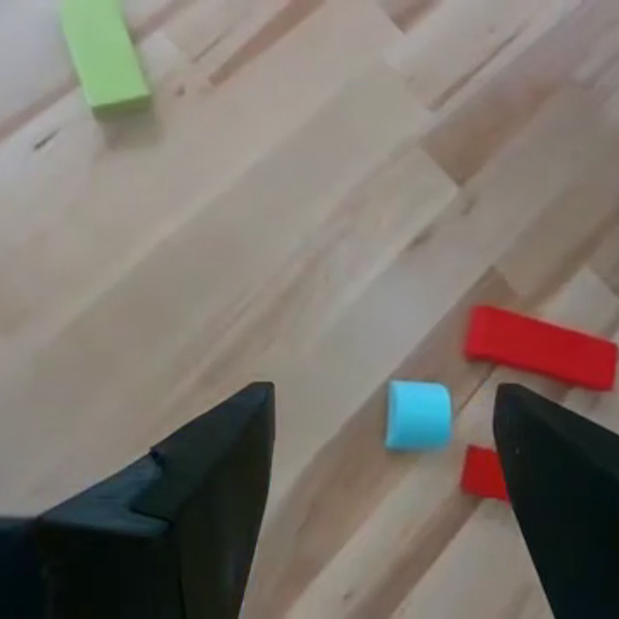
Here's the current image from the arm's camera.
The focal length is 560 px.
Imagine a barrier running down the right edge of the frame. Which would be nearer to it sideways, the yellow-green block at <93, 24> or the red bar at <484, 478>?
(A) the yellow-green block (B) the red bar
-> (B) the red bar
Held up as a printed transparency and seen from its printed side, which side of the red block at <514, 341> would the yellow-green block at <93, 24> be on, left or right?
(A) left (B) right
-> (A) left
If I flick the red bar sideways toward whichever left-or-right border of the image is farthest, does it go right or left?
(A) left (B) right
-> (A) left
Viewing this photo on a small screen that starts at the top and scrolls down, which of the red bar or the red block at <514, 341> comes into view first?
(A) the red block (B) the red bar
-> (A) the red block
